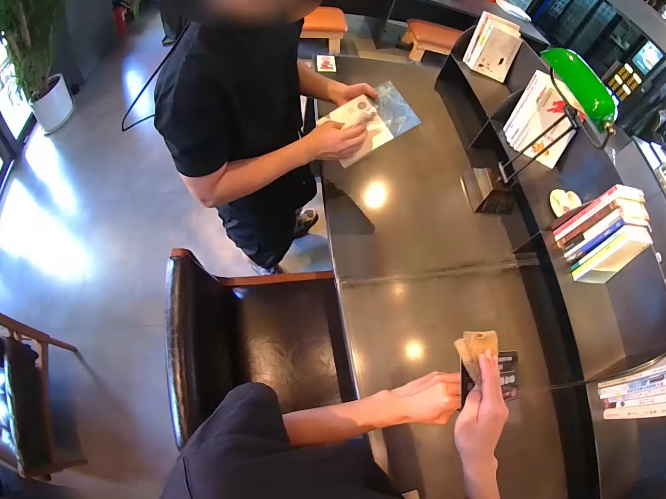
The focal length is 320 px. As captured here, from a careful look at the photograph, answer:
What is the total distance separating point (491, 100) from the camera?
96.8 centimetres

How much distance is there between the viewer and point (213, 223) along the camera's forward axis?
1.88 m

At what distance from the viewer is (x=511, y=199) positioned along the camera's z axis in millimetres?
879

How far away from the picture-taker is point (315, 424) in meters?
0.41

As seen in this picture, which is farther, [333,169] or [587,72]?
[333,169]

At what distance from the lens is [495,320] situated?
0.87m

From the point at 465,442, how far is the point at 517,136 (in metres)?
0.86

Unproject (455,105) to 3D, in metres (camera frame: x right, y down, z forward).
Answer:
(0.465, -0.585, 1.109)

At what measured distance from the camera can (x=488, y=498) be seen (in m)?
0.30

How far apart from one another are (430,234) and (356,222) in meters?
0.24

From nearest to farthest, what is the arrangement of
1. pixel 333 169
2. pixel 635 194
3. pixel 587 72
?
pixel 587 72
pixel 635 194
pixel 333 169

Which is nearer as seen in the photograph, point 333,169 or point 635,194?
point 635,194

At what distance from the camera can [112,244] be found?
1.55 metres

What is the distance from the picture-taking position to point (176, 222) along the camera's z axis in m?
1.78

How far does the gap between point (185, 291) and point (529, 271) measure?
3.087 feet

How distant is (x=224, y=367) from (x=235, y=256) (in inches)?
43.40

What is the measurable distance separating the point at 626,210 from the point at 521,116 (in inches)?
17.35

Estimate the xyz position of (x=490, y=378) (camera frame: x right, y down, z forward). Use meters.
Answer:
(0.212, 0.180, 0.374)

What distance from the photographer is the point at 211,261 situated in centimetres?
161.8

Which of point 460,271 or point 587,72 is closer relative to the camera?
point 587,72

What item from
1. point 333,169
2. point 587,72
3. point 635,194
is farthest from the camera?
point 333,169

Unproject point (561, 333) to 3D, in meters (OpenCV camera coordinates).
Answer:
(0.662, 0.248, 0.733)

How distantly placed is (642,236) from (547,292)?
352 millimetres
